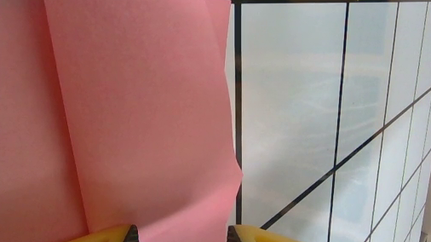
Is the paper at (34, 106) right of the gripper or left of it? left
